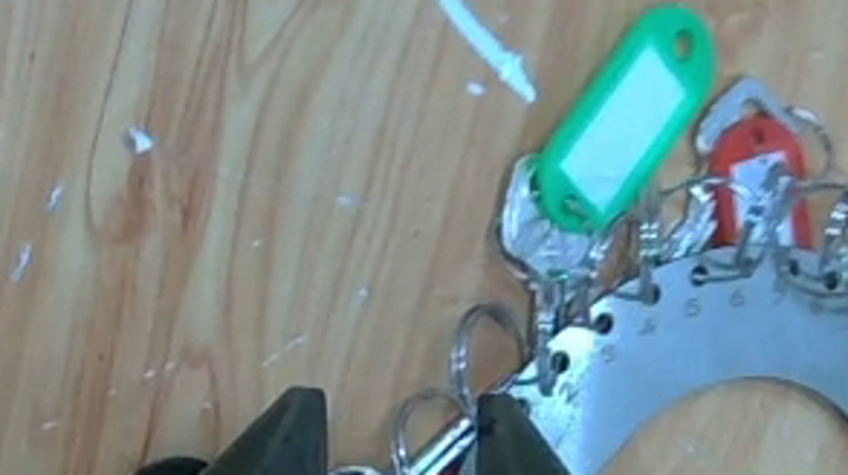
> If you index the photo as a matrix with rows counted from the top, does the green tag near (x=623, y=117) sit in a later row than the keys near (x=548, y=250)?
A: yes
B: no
B
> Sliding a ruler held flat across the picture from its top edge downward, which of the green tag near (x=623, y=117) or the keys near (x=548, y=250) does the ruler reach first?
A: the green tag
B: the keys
A
